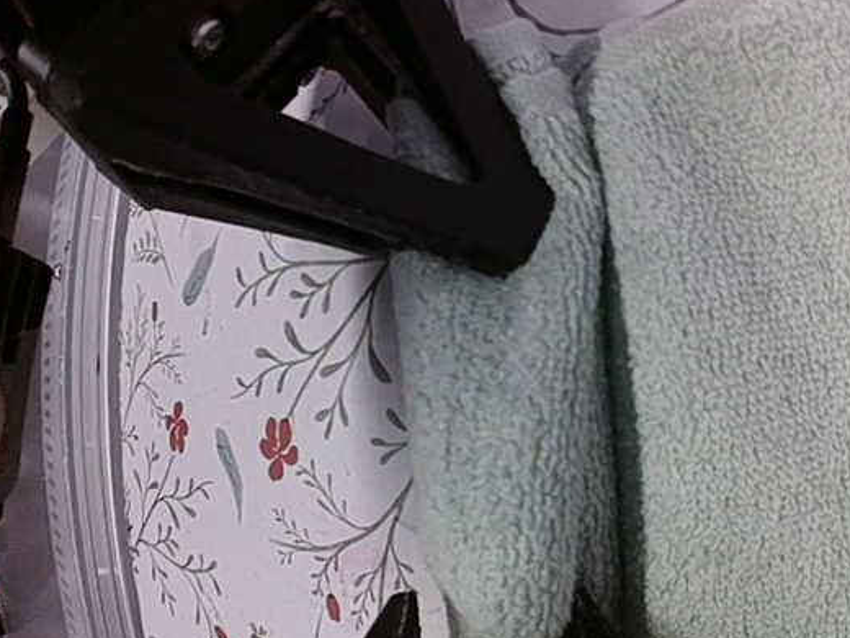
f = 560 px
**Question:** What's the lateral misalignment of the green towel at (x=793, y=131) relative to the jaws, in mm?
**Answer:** It's 49 mm to the right.

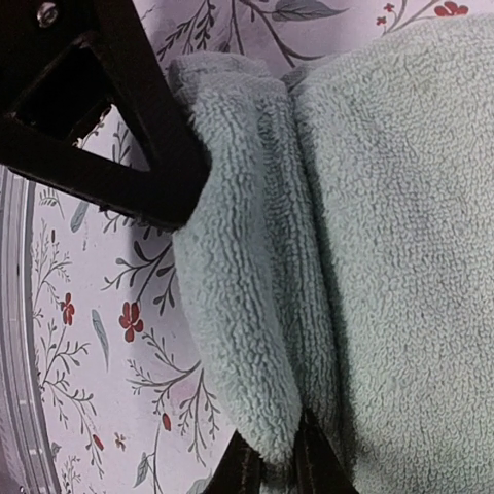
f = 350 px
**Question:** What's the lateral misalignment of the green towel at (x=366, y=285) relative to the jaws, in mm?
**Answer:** It's 23 mm to the right.

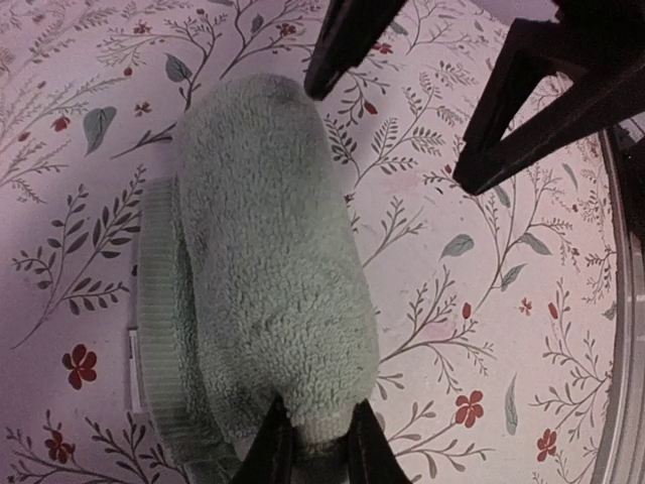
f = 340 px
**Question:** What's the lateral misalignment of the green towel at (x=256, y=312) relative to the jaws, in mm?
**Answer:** It's 16 mm to the left.

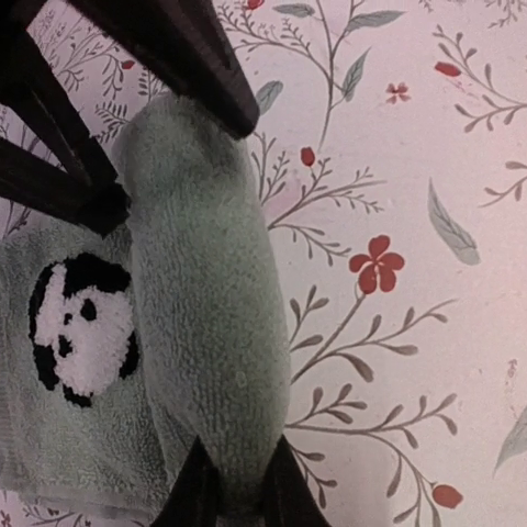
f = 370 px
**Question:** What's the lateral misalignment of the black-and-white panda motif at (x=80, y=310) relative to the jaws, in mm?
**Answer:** It's 66 mm to the left.

